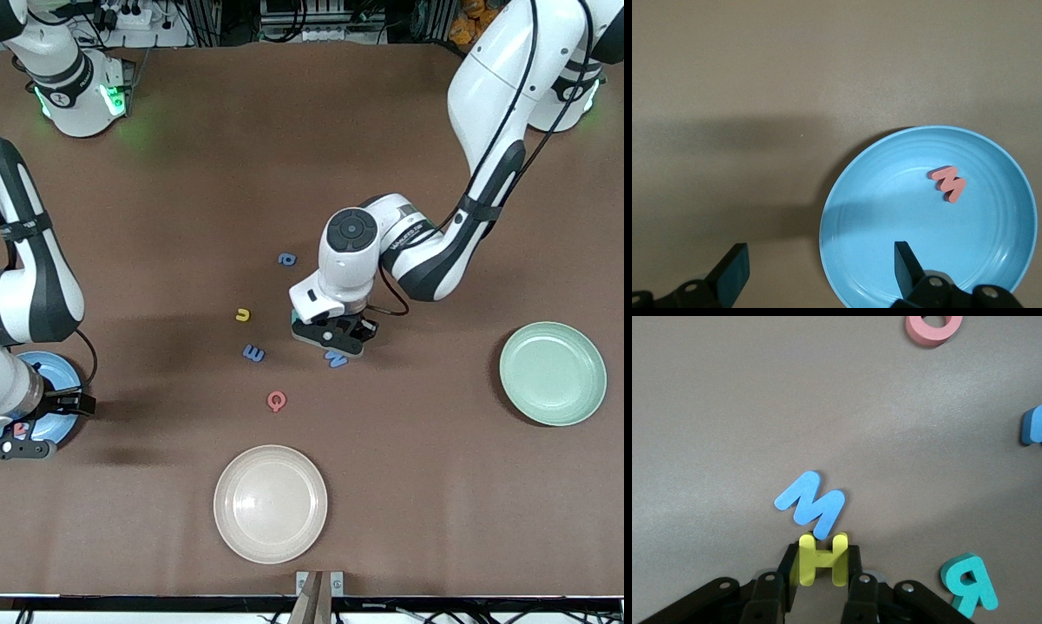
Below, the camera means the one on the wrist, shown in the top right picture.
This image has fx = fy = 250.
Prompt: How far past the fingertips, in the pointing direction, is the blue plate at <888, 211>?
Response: approximately 6.9 cm

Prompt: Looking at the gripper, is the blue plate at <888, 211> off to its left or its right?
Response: right

